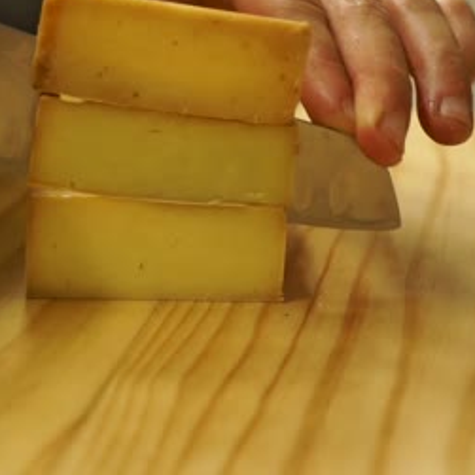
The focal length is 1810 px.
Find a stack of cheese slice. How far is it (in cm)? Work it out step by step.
Pixel: (159, 148)
Opposite edges: (152, 296), (167, 4)
Size in the image = √((167 − 152)² + (296 − 4)²) = 292 px
True size ≈ 9.2 cm
Depth = focal length × true size / size in the image = 1810 × 9.2 / 292 = 57.0 cm
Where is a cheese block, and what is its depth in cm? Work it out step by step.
Pixel: (169, 55)
Opposite edges: (38, 36), (301, 74)
Size in the image = √((301 − 38)² + (74 − 36)²) = 266 px
True size ≈ 8.2 cm
Depth = focal length × true size / size in the image = 1810 × 8.2 / 266 = 55.8 cm
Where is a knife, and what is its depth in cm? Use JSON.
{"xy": [10, 108], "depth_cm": 60.7}
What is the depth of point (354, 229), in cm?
63.6
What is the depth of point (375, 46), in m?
0.610
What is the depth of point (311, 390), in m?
0.530
